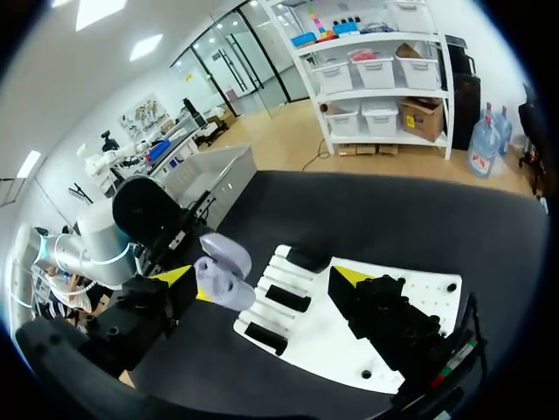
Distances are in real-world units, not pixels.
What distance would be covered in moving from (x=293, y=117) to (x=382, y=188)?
8.776ft

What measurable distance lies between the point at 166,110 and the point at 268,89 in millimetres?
2412

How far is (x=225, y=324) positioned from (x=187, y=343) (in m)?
0.097

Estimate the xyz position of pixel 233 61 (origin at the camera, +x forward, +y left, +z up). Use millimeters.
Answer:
(2930, 723, 2931)

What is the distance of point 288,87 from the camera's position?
3.032 metres

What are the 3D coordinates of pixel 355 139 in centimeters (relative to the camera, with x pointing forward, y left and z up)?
(140.1, -75.1, 55.5)

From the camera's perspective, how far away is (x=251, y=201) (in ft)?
1.396

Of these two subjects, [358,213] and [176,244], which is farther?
[358,213]

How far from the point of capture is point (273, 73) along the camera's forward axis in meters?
2.887

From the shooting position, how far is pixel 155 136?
11.090ft

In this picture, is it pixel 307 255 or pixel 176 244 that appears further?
pixel 307 255

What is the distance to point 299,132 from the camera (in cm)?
220.5

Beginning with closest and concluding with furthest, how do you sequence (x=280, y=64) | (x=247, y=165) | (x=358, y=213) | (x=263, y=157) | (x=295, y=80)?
(x=358, y=213)
(x=247, y=165)
(x=263, y=157)
(x=280, y=64)
(x=295, y=80)

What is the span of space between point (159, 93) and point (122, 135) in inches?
51.57

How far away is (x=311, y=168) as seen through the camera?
64.79 inches

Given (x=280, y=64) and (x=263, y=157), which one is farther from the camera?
(x=280, y=64)

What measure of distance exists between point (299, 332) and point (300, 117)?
9.051 feet

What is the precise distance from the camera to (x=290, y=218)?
34.0cm

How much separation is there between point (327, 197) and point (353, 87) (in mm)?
1237

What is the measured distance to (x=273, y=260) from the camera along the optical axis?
284mm

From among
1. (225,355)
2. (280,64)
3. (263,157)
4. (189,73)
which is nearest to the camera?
(225,355)

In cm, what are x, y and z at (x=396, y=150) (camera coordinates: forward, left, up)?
(124.8, -109.0, 45.8)

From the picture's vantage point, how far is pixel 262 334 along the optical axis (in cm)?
18.8
